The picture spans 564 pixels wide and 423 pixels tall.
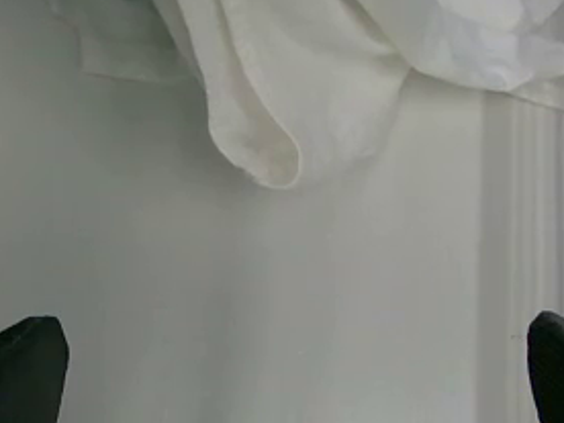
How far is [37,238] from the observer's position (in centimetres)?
42.6

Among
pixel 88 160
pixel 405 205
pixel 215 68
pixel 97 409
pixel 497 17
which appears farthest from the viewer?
pixel 497 17

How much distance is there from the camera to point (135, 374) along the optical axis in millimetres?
417

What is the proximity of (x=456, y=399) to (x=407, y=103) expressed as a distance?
0.182m

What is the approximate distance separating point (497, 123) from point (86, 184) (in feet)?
0.845

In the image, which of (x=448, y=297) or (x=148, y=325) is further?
(x=448, y=297)

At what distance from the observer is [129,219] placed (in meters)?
0.440

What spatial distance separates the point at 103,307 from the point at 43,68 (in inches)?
5.58

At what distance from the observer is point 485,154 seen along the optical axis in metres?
0.501

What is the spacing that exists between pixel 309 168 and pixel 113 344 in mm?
141

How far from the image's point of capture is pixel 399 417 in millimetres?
440

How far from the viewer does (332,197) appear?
1.540 ft

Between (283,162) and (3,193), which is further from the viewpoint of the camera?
(3,193)

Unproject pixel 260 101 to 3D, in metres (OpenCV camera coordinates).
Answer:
(-0.010, -0.050, 0.364)

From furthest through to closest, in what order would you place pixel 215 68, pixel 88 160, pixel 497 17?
pixel 497 17
pixel 88 160
pixel 215 68

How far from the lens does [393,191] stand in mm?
480

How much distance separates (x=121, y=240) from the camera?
43.6 centimetres

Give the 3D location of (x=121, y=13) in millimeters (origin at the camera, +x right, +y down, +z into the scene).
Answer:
(-92, -114, 461)

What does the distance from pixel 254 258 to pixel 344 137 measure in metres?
0.086

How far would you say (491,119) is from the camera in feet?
1.672

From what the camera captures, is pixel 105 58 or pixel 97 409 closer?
pixel 97 409

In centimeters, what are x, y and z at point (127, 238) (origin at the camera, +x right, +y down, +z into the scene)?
(-8.4, 1.5, 43.7)

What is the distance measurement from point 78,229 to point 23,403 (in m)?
0.314
